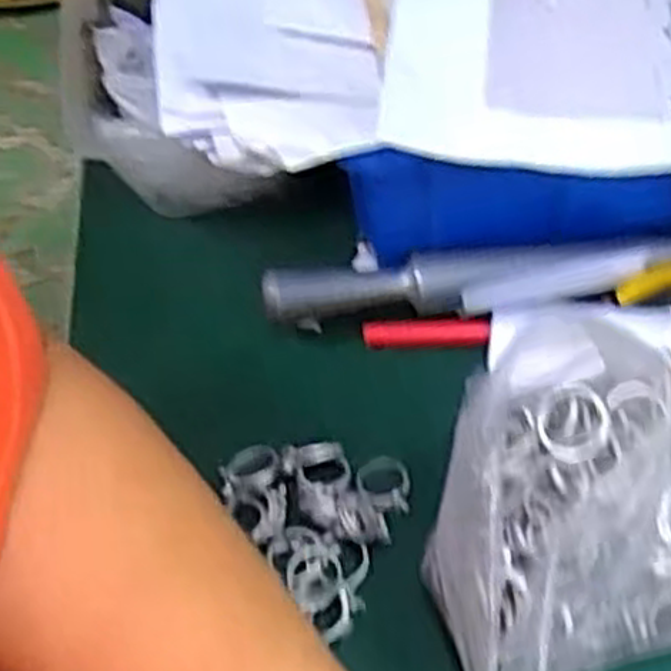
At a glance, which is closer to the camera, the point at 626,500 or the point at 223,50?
the point at 626,500

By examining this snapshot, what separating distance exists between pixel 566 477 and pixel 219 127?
169 mm

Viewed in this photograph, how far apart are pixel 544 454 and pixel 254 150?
5.65 inches

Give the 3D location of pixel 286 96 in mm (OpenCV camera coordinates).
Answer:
(-17, -86, 365)

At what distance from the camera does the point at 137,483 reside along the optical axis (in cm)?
29.7

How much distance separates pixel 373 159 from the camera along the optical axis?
0.35 m

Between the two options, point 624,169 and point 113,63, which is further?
point 113,63

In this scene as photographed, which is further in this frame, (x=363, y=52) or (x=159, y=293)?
(x=159, y=293)

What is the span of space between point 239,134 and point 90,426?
0.12 metres

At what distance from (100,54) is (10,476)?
8.14 inches

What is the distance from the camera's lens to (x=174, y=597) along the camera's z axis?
269 millimetres

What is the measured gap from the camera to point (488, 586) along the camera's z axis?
303mm

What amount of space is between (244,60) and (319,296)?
3.74 inches

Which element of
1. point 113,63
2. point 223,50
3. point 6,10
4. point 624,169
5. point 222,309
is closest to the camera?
point 624,169

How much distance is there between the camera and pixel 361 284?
15.94 inches

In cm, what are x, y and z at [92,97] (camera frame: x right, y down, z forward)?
(-10.3, -10.1, 44.4)

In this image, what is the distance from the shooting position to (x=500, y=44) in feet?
1.21

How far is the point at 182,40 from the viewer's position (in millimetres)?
372

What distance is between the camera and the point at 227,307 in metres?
0.50

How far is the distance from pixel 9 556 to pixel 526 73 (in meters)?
0.23

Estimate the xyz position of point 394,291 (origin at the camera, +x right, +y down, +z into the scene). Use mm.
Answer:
(24, -17, 404)

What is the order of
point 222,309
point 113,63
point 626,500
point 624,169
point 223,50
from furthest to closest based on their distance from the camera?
point 222,309 > point 113,63 > point 223,50 > point 624,169 > point 626,500

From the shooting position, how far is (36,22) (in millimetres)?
1843
